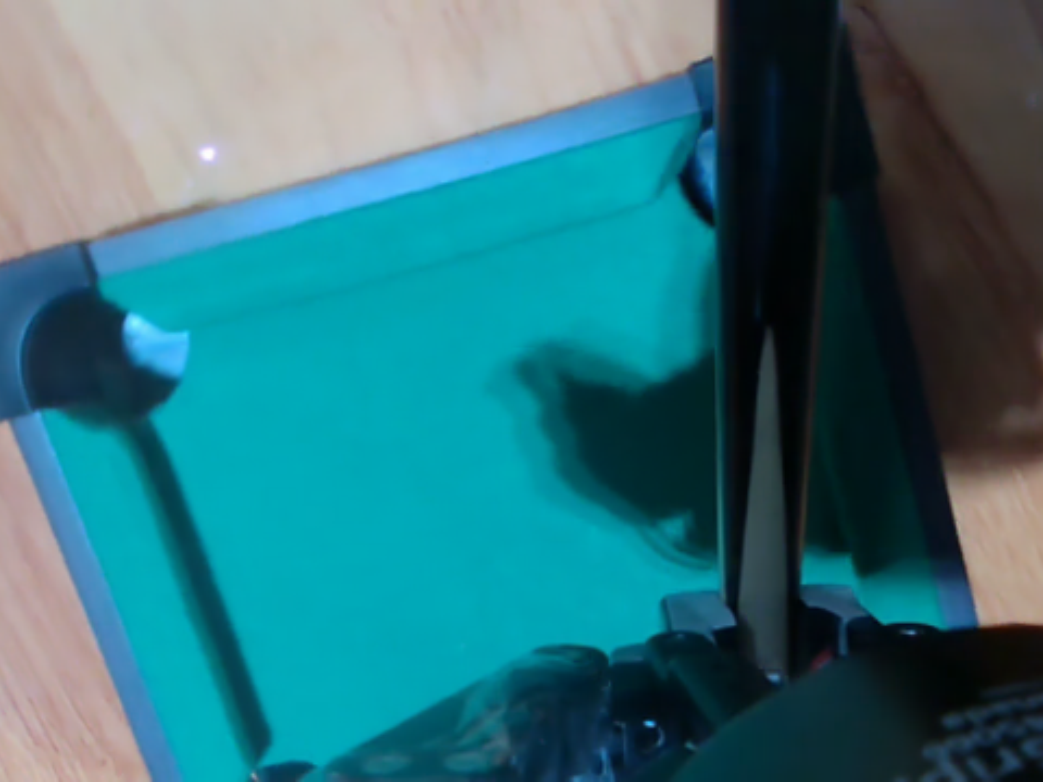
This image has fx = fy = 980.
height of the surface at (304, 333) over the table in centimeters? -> Its height is 5.5 cm.
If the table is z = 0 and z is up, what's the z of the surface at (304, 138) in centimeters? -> It's 0.0 cm up.
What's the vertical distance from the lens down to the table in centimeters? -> It's 32.2 cm up.
